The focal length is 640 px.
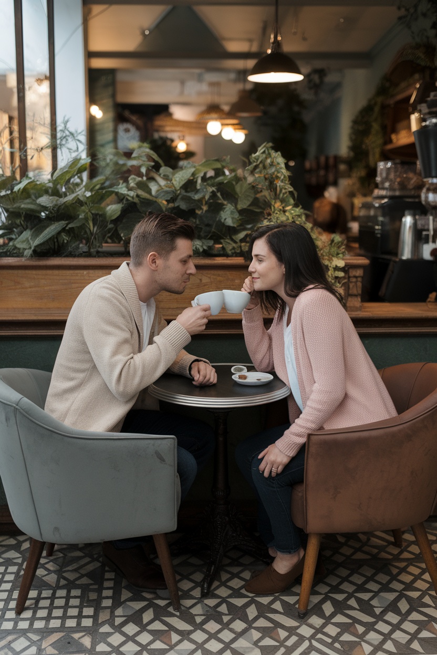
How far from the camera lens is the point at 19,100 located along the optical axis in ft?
17.2

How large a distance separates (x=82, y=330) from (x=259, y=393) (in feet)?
2.04

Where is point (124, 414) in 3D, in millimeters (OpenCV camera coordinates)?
(-315, 292, 2131)

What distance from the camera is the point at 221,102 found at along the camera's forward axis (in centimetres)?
791

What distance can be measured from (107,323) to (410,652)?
1.37m

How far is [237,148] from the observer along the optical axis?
7.98 m

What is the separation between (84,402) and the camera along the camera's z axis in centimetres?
211

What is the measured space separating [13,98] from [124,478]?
4.25 meters

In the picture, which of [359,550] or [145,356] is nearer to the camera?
[145,356]

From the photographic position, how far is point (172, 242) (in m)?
2.21

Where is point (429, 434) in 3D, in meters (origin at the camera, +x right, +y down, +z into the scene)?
(0.66, 0.34, 2.00)

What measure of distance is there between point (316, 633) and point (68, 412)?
1.06 meters

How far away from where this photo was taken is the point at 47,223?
9.23 feet

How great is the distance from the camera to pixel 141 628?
203 centimetres

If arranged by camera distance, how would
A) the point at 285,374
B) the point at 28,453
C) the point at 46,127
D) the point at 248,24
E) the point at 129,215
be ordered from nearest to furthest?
the point at 28,453, the point at 285,374, the point at 129,215, the point at 46,127, the point at 248,24

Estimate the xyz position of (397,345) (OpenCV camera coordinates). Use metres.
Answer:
(0.78, 0.08, 2.77)

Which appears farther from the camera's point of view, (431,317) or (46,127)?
(46,127)

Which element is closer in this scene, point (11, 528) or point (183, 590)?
point (183, 590)

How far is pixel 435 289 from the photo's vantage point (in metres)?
3.62

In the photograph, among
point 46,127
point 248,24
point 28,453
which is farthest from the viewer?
point 248,24

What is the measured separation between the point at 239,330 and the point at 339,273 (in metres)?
0.50

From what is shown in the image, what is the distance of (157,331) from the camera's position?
240 centimetres

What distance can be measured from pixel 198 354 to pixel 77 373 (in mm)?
707
